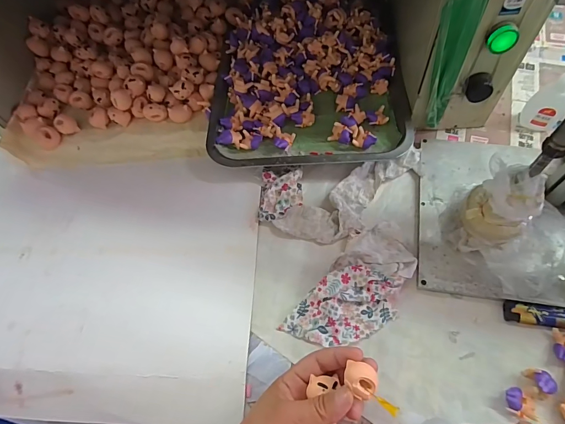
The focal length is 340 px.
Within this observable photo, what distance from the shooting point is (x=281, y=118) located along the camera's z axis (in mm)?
458

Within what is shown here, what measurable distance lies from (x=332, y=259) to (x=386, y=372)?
0.414ft

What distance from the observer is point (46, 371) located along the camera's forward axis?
0.374 meters

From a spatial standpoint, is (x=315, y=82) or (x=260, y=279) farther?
(x=315, y=82)

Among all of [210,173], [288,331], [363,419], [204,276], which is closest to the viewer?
[363,419]

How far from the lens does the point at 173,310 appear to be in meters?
0.388

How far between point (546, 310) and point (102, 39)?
26.79 inches

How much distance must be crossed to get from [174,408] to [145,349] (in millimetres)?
65

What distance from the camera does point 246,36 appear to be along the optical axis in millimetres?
509

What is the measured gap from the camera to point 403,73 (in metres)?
0.474

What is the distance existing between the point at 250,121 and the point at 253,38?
144 mm

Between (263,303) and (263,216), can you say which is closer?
(263,303)

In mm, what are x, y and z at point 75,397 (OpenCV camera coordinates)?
(-204, 185, 367)

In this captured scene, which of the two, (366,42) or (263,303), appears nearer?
(263,303)

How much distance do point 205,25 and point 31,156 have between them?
30.6cm

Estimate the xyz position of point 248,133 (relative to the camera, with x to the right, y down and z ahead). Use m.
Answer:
(-0.043, -0.104, 0.458)

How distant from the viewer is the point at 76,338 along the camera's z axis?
384mm

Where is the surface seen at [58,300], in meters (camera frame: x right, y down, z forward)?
(-0.244, 0.097, 0.405)

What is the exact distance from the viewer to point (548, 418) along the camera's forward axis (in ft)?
0.971

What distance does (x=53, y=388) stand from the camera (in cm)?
37.2

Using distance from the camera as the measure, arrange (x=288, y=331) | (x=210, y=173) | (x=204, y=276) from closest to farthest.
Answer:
(x=288, y=331) → (x=204, y=276) → (x=210, y=173)

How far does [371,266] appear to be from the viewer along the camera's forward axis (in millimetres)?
368

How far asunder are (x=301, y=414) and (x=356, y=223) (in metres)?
0.204
